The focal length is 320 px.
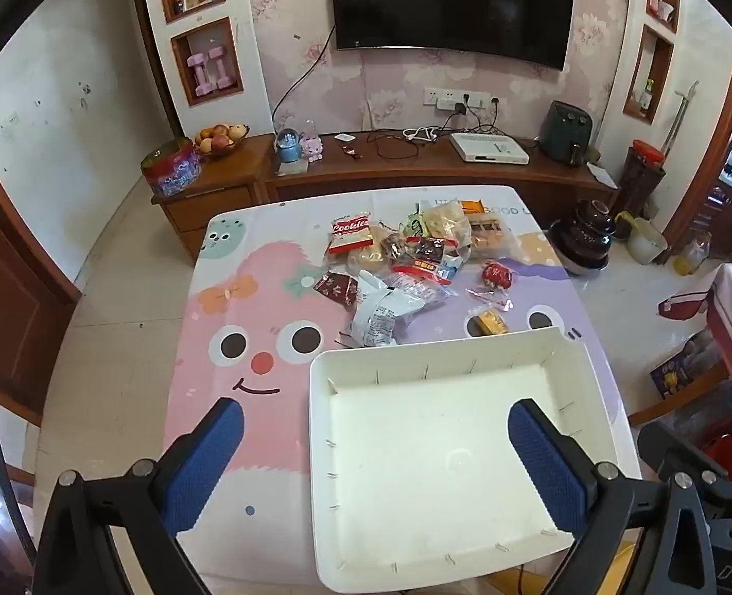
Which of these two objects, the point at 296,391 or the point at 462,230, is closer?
the point at 296,391

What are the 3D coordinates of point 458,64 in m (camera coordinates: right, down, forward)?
(0.425, -1.105, 1.150)

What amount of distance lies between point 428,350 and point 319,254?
276 mm

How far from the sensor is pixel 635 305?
1.194 metres

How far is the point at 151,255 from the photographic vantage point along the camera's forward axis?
1.583 meters

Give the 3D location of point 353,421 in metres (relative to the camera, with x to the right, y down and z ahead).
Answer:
(-0.015, 0.149, 0.360)

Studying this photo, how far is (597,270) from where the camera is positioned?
4.047 ft

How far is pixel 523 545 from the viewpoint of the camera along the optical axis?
22.8 cm

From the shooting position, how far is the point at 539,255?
0.507 metres

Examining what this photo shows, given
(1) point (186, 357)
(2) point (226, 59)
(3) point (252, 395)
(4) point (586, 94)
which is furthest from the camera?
(4) point (586, 94)

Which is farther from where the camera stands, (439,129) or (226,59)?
(439,129)

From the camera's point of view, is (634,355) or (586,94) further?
(586,94)

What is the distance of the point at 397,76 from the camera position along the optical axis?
1217mm

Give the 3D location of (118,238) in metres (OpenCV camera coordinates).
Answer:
(-1.792, -0.450, 1.748)

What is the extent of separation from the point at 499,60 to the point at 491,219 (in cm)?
125.2

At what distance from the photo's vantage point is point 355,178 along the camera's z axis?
1.254 metres

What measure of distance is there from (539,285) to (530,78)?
1.403 metres

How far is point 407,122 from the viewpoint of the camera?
1424 millimetres

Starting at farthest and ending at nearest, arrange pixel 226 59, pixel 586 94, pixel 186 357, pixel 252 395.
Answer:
pixel 586 94, pixel 226 59, pixel 186 357, pixel 252 395

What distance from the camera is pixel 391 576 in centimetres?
21.6

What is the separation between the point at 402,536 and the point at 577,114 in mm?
1732

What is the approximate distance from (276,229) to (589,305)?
4.533 feet

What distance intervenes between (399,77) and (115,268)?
6.498ft
